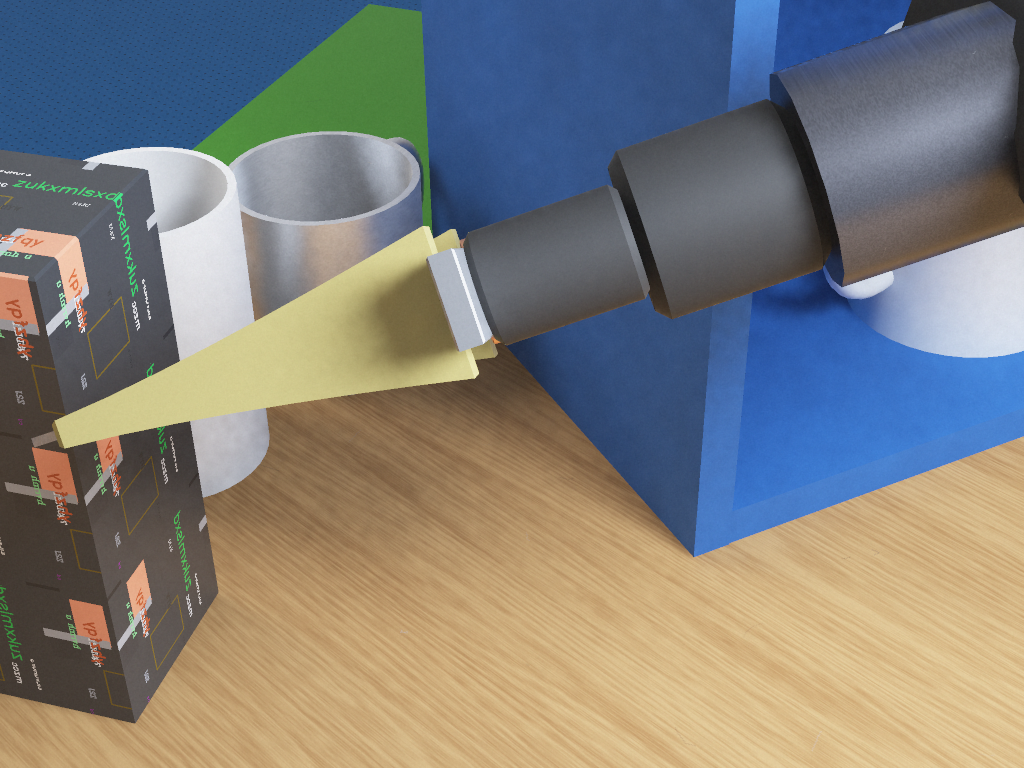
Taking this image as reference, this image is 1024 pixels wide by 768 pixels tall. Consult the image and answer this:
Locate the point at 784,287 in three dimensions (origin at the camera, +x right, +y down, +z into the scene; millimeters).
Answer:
(117, -41, 666)

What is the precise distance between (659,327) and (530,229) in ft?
0.682

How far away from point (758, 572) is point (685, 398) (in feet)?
0.232

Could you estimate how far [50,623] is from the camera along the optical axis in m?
0.472

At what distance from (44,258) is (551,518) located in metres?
0.230

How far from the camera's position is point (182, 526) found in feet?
1.642

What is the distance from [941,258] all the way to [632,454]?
0.145m

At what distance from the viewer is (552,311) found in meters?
0.323

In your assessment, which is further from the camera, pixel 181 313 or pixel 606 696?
pixel 181 313

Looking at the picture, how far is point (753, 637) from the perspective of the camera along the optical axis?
1.699 ft

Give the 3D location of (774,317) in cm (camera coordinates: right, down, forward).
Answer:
(11.0, -2.8, 64.7)

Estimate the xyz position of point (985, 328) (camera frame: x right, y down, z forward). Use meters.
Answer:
(0.187, -0.022, 0.613)

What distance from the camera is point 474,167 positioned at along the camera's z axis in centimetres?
63.6

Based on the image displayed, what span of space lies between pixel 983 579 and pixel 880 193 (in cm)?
25.3

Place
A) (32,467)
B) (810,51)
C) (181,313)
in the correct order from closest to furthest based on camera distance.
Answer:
1. (32,467)
2. (181,313)
3. (810,51)

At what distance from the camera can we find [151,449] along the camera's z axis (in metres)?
0.471

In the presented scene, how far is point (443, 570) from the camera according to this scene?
1.792 feet

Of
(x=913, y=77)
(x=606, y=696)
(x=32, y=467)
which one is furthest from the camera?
(x=606, y=696)

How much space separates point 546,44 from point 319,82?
356mm

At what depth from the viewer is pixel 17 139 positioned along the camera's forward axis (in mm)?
2221

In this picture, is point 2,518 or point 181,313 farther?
point 181,313

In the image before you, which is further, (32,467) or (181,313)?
(181,313)

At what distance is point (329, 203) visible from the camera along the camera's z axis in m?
0.664
